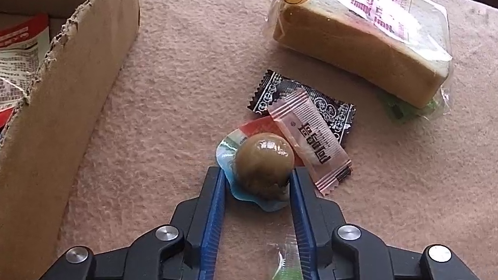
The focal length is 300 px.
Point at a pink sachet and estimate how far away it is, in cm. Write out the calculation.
Position in the image: (300, 120)
Endpoints: (284, 97), (338, 181)
Apparent size = sqrt((338 - 284)^2 + (181 - 97)^2) = 100 px
True size ≈ 4.8 cm
Depth = focal length * true size / apparent size = 300 * 4.8 / 100 = 14.4 cm
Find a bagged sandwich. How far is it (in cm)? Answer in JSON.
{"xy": [341, 12], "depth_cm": 15.1}
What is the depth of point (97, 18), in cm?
9.7
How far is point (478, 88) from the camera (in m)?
0.20
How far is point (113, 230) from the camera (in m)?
0.10
